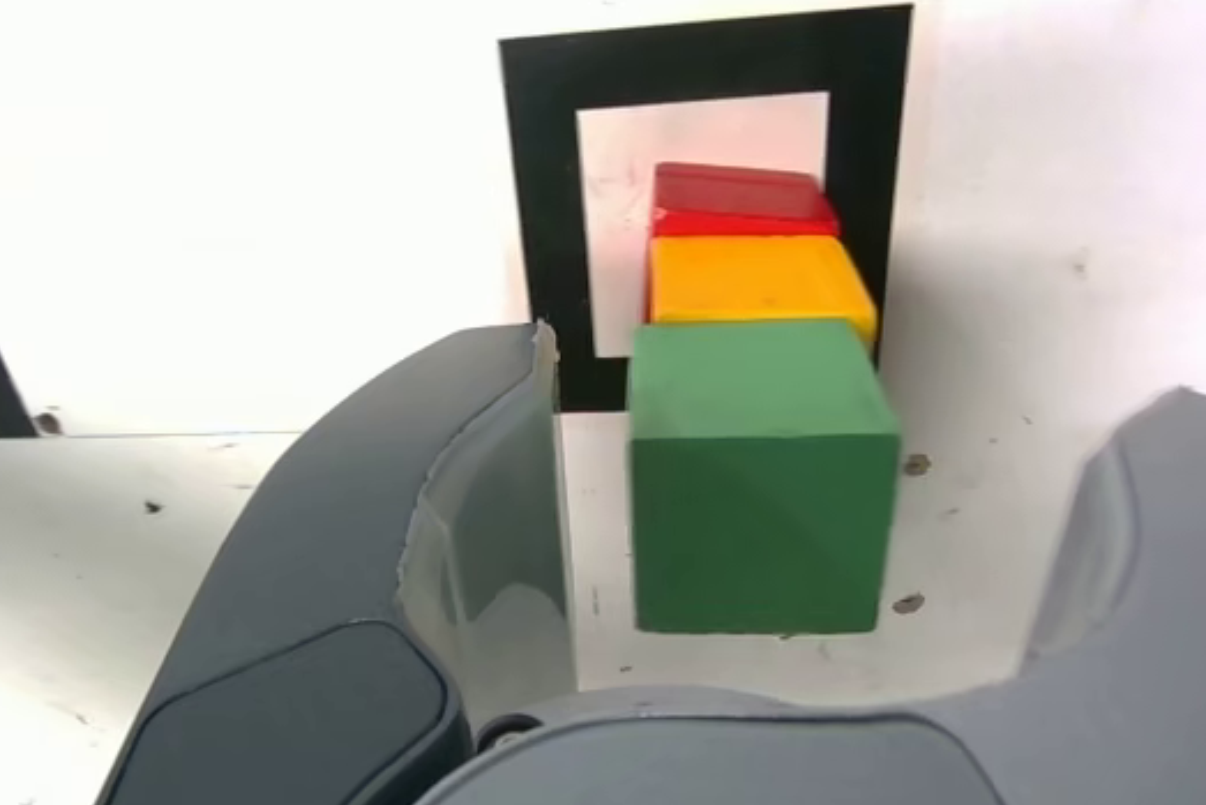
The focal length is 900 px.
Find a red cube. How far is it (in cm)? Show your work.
Position in the image: (697, 197)
Opposite edges: (653, 200), (824, 200)
Span in the image = 824 − 653 = 171 px
True span ≈ 4.1 cm
Distance from the camera = focal length × true span / span in the image = 900 × 4.1 / 171 = 21.6 cm
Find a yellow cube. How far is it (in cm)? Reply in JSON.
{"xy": [706, 277], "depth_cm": 18.4}
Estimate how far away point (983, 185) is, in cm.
22.6
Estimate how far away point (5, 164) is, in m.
0.250
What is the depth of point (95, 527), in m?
0.316
